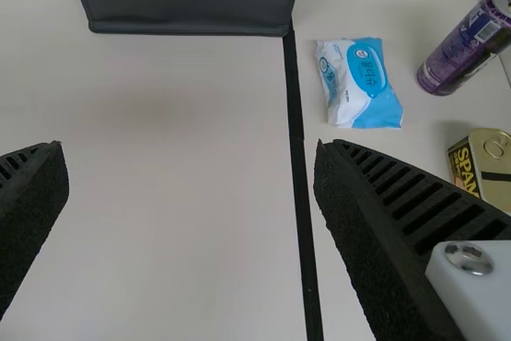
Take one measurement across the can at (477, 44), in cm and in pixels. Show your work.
Actual size: about 5.4 cm
Endpoints: (457, 25), (491, 58)
Size in the image = sqrt((491 - 457)^2 + (58 - 25)^2) = 47 px
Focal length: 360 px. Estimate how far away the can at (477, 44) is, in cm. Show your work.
Distance from the camera = focal length * actual size / size in the image = 360 * 5.4 / 47 = 41.4 cm
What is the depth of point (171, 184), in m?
0.441
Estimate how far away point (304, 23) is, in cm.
55.1
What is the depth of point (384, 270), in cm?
7.0
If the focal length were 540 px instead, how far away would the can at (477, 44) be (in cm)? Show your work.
Distance from the camera = focal length * actual size / size in the image = 540 * 5.4 / 47 = 62.0 cm
